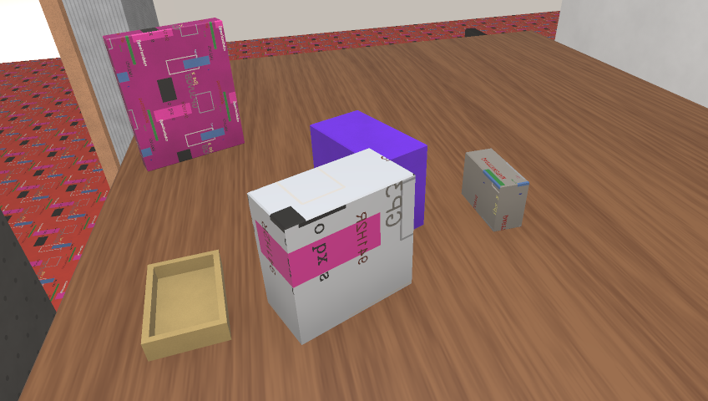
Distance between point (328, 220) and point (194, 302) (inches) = 4.6
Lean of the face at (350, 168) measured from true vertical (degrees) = 90
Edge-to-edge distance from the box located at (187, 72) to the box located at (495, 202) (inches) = 9.3
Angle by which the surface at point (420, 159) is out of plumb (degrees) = 0
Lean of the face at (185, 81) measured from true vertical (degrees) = 0
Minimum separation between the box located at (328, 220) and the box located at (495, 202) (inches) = 3.3
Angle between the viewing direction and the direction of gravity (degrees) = 57
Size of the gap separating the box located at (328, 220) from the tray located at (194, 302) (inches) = 1.0
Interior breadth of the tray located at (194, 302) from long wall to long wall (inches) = 1.5
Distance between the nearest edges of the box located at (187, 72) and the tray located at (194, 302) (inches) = 6.6
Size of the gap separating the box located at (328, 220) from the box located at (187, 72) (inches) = 8.9
